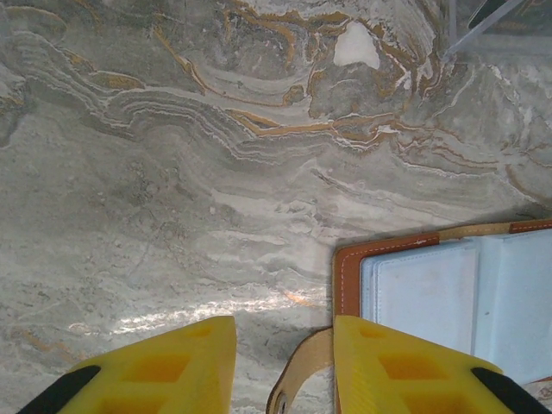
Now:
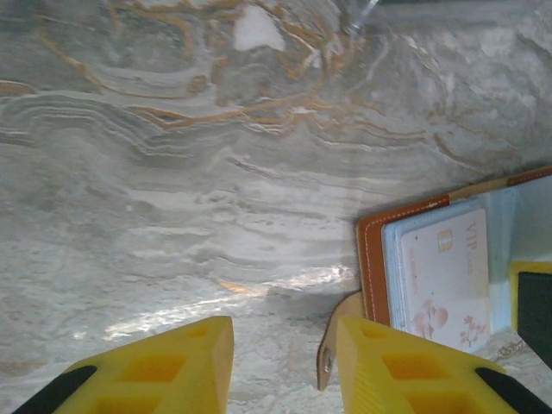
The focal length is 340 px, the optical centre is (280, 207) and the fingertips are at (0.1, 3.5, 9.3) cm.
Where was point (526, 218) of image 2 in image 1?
out of view
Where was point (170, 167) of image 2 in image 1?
[256, 173]
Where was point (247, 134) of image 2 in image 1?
[333, 147]
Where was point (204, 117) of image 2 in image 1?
[296, 127]
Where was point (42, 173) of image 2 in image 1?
[137, 167]
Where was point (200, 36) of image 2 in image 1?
[303, 47]
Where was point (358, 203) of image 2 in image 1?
[426, 226]
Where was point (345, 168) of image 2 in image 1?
[419, 191]
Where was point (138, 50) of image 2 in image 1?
[244, 55]
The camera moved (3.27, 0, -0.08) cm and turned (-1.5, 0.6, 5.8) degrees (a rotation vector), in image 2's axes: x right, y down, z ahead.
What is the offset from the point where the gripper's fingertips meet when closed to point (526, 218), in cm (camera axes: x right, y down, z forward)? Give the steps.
In image 1: out of view, so can't triangulate
Depth by eye ≈ 19.9 cm
Right of the camera ≈ 14.6 cm
Down from the camera ≈ 0.7 cm
Offset = (right, down, depth) - fingertips = (14.6, 0.7, 19.9) - (0.1, 3.5, 9.3) = (14.5, -2.8, 10.6) cm
If I closed now, would that point be between the fingertips? no
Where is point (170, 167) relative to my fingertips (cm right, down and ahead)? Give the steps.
In image 1: (256, 173)
Lens distortion: small
With the camera's turn undone = (256, 173) rotated by (1.5, -0.6, -5.8) degrees = (249, 167)
Shift in x = 249 - 170 = 79 px
Pixels from centre = 249 - 280 = -31 px
Depth = (focal length × move right - pixels from centre × move ahead) / shift = (340 × 3.27 - (-31) × (-0.08)) / 79 = (1111.8 - 2.48) / 79 = 1109.32 / 79 = 14.0 cm
Right of the camera = (x - centre x) × depth / focal length = (170 - 280) × 14.0 / 340 = -4.5 cm
Down from the camera = (y - centre y) × depth / focal length = (167 - 207) × 14.0 / 340 = -1.6 cm
Offset = (right, down, depth) - fingertips = (-4.5, -1.6, 14.0) - (0.1, 3.5, 9.3) = (-4.6, -5.1, 4.7) cm
If I closed now, would that point be between the fingertips? no
